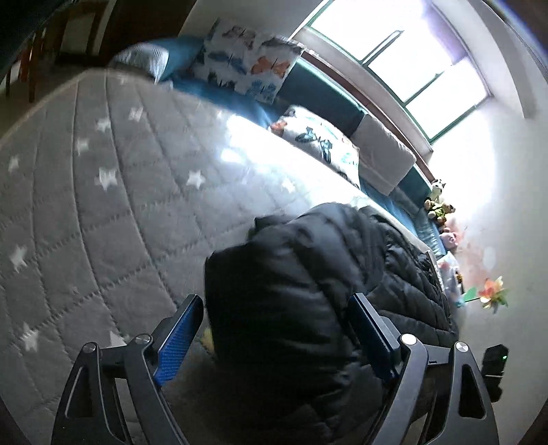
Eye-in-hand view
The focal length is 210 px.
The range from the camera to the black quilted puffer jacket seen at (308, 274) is 11.9cm.
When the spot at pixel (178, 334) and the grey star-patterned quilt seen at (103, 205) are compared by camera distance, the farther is the grey star-patterned quilt seen at (103, 205).
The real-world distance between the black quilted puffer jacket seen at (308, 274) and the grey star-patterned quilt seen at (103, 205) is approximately 17.8cm.
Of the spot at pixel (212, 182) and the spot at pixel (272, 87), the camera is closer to the spot at pixel (212, 182).
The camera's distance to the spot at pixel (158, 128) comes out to 21.1cm.
